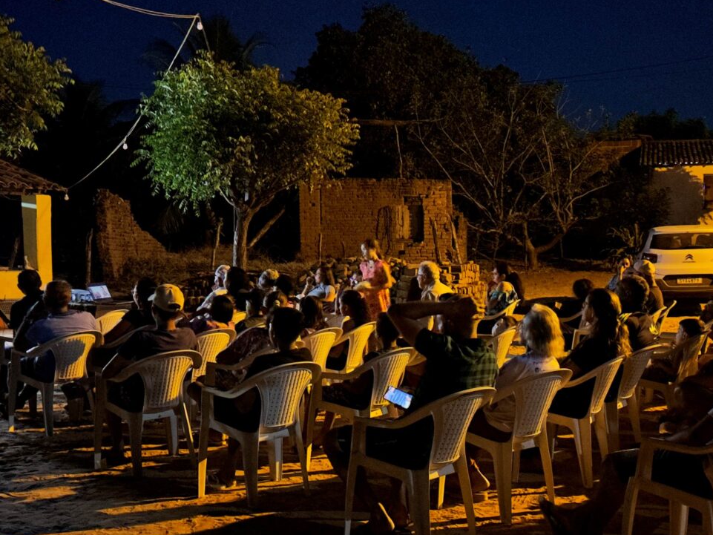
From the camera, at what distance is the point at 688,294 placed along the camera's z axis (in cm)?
1581

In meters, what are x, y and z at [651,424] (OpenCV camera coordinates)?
(2.51, 1.33, 7.67)

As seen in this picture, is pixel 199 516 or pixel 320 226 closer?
pixel 199 516

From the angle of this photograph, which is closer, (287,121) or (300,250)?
(287,121)

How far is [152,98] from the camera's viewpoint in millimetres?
15925

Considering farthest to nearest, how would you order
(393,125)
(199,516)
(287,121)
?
(393,125)
(287,121)
(199,516)

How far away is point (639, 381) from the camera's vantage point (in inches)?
269

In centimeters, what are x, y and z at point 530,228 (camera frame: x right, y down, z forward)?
(526, -116, 2769)

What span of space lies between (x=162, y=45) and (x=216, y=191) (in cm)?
1591

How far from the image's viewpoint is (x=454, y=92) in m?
26.4

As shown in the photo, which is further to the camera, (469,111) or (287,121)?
(469,111)

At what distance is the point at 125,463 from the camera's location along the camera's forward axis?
21.9ft

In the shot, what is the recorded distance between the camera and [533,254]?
25.2m

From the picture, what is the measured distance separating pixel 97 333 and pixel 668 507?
180 inches

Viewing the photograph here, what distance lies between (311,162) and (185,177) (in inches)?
82.6

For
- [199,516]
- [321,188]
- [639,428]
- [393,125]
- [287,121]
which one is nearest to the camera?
[199,516]

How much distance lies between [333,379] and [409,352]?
62cm

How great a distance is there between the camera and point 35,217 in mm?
17973

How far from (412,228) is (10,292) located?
10.3 meters

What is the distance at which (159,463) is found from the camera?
666 cm

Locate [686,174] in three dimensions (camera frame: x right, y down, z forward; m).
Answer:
(11.10, -3.12, 30.60)

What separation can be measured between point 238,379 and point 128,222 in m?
17.4

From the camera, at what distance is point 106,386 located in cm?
645
